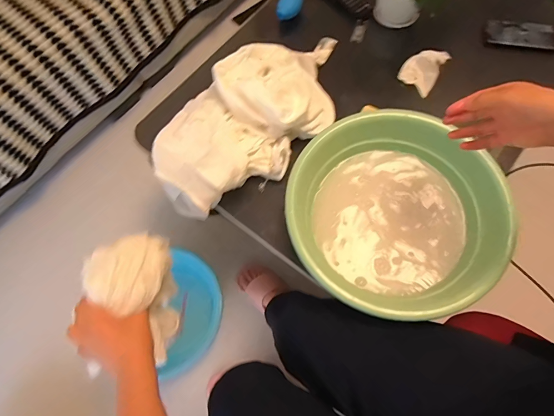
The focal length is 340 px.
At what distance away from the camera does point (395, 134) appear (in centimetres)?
61.8

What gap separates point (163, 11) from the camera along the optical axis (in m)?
1.16

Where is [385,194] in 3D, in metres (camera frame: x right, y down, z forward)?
(0.197, -0.024, 0.614)

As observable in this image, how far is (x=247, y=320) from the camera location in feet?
3.36

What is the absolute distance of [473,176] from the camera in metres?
0.58

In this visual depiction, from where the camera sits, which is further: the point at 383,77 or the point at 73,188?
the point at 73,188

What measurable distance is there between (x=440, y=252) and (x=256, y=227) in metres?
0.33

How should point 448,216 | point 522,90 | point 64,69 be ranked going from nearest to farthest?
point 522,90 < point 448,216 < point 64,69

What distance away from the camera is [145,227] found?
1506 mm

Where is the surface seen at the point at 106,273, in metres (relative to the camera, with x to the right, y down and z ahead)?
(-0.215, 0.083, 0.431)

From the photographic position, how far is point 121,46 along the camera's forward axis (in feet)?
3.62

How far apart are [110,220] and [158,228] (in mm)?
194

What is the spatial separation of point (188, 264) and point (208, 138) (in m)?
0.51

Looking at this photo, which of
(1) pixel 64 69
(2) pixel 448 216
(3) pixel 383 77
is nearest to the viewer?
(2) pixel 448 216

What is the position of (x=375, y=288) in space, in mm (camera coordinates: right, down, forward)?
(163, 133, 554)

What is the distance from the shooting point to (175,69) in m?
1.35

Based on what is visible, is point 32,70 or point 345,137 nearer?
point 345,137

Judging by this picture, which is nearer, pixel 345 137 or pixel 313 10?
pixel 345 137

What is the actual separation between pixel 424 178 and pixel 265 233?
310 millimetres

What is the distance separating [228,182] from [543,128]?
1.503ft

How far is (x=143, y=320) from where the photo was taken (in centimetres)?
42.4

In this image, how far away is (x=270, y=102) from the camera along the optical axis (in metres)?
0.63

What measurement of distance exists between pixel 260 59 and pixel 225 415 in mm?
673
